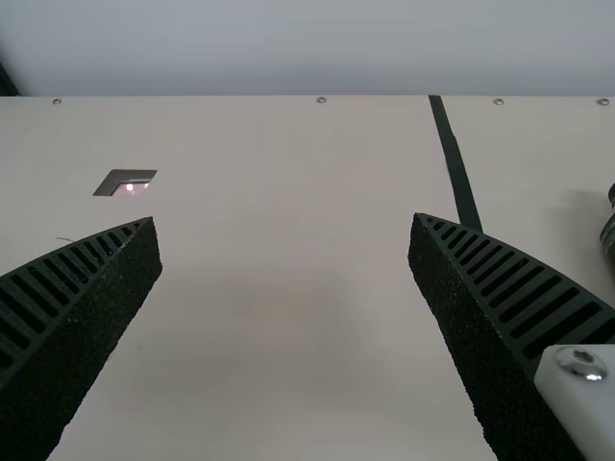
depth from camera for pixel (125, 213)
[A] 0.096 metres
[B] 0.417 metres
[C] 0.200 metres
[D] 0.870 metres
[B] 0.417 metres
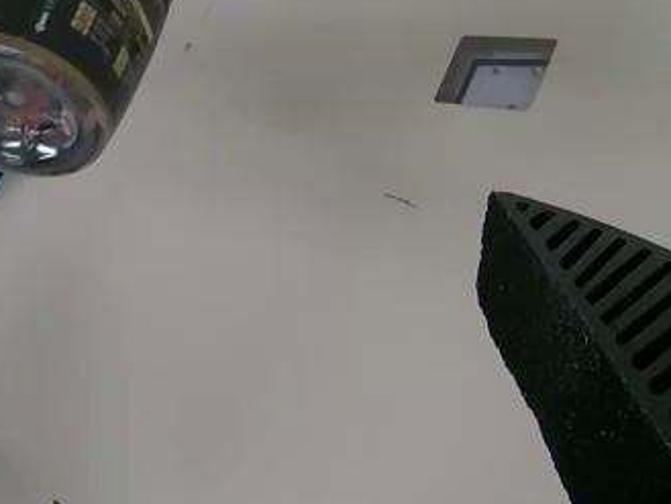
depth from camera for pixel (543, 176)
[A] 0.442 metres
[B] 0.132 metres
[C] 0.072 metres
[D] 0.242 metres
[A] 0.442 metres
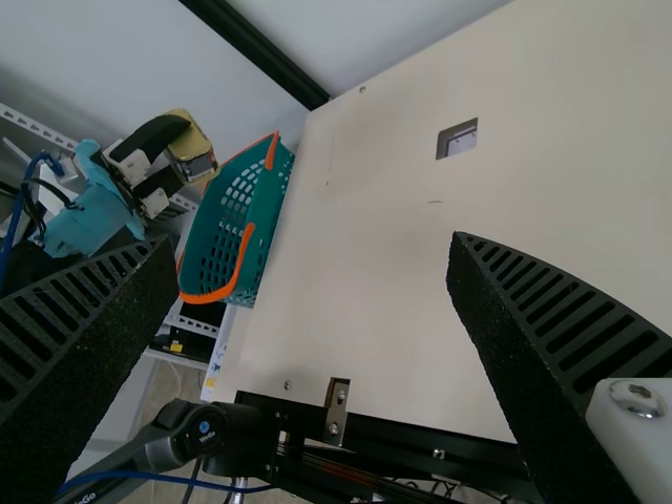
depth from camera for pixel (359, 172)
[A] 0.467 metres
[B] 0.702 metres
[B] 0.702 metres
